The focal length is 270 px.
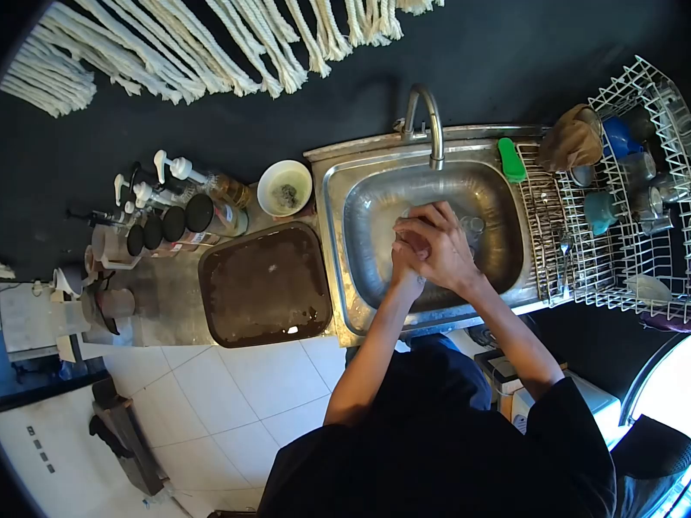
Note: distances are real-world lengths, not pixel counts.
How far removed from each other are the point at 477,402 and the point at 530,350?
0.16 m

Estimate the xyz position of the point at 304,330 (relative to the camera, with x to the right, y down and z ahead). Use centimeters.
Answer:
(-11.1, 19.2, 68.7)

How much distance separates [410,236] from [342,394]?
0.858 feet

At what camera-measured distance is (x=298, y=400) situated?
1421 mm

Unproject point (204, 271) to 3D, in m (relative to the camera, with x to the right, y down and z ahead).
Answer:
(-0.438, 0.038, 0.737)

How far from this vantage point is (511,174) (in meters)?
0.56

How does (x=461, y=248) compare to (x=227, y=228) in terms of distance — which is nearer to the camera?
(x=461, y=248)

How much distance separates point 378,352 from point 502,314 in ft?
0.63

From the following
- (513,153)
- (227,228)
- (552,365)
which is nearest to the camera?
(552,365)

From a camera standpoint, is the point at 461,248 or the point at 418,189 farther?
the point at 418,189

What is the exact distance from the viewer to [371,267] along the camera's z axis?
76.8 cm

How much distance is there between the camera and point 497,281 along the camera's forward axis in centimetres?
70.1

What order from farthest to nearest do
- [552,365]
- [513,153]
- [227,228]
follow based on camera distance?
1. [227,228]
2. [513,153]
3. [552,365]

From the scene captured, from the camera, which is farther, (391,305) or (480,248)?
(480,248)

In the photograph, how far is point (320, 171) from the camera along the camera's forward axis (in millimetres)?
674

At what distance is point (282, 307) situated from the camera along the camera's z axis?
27.33 inches

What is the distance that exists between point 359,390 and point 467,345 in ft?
3.54

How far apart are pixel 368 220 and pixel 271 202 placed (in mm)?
278

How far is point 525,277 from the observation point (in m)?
0.58

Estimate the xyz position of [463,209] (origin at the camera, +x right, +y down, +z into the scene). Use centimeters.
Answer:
(37.0, -15.8, 76.4)

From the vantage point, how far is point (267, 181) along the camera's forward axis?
2.244 ft

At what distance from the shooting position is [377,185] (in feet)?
2.32

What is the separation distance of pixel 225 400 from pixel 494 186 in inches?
77.63
